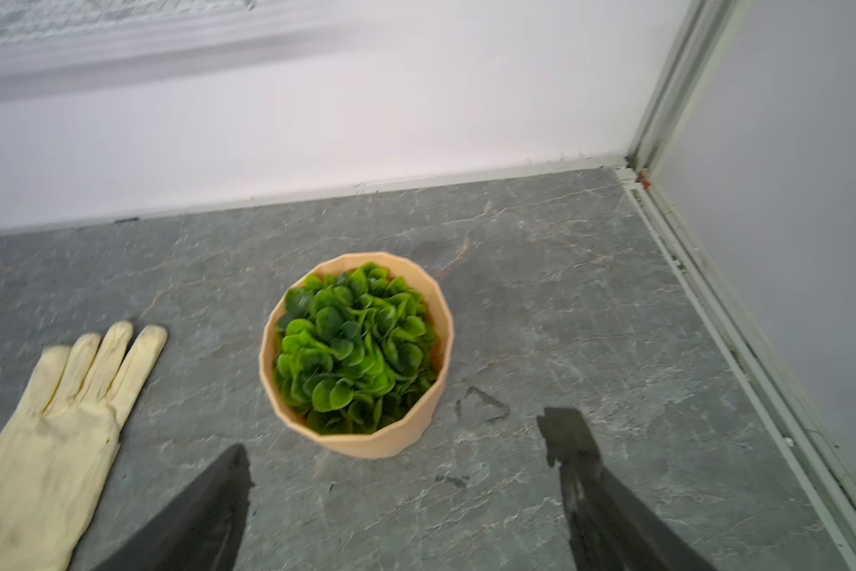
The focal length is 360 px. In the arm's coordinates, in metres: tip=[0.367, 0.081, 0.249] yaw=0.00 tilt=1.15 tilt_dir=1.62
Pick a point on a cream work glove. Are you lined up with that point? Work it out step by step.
Cream work glove: pixel (13, 530)
Where the gripper would land if lowered straight down: (434, 534)
Offset right in the picture ≈ -0.358 m
Offset up in the picture ≈ 0.009 m
Picture right, in the arm's axes = (cos(yaw), sin(yaw)) = (cos(0.00), sin(0.00)) = (1.000, 0.000)
Picture up, in the arm's axes = (-sin(yaw), cos(yaw)) = (0.000, 1.000)
Move = offset right · picture right + offset up · picture up = -0.358 · (1.000, 0.000) + 0.009 · (0.000, 1.000) = (-0.358, 0.009) m
Target = tip + move = (0.367, 0.081) + (-0.358, 0.009) = (0.009, 0.090) m
Distance to move = √((-0.358)² + 0.009²) = 0.358 m
Lined up (within 0.02 m)? 0.358 ≥ 0.02, so no
